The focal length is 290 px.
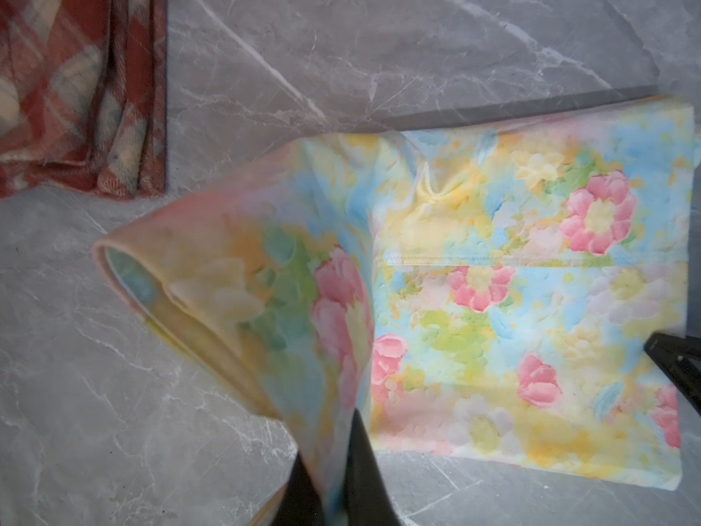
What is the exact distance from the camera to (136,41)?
0.710ft

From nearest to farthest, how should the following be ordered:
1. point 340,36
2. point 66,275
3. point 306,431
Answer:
1. point 306,431
2. point 340,36
3. point 66,275

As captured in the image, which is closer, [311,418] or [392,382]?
[311,418]

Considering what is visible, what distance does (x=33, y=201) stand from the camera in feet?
0.858

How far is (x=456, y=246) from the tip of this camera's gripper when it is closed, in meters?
0.154

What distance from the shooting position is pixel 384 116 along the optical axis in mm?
227

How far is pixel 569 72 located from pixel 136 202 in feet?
1.164

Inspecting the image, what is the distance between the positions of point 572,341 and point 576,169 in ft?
0.363

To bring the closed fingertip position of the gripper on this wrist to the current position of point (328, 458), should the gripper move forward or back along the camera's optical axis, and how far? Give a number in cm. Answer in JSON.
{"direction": "back", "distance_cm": 2.4}

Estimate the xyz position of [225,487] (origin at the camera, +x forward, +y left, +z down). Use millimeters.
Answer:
(266, 115, 192)

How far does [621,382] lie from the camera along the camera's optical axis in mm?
217

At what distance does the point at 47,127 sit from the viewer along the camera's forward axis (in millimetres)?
196

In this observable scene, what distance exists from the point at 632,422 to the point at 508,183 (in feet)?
0.580

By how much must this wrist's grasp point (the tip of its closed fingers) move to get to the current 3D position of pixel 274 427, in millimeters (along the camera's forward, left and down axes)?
(161, 61, 85)

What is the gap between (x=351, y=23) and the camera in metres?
0.224

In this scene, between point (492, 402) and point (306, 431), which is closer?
point (306, 431)

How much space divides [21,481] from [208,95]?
0.412 metres

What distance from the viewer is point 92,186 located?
0.705ft

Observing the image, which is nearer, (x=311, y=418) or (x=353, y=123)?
(x=311, y=418)

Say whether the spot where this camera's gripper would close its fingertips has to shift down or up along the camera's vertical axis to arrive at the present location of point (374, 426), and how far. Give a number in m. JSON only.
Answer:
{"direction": "down", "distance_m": 0.064}

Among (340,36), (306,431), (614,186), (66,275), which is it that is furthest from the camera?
(66,275)

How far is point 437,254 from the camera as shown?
0.214 meters

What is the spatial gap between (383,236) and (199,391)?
0.209m

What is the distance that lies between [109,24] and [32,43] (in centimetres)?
6.9

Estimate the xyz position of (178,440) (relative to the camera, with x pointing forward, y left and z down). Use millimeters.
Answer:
(267, 160, 154)

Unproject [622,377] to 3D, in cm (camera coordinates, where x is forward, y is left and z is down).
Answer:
(21.7, -18.8, 7.4)

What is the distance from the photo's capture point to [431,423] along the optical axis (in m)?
0.219
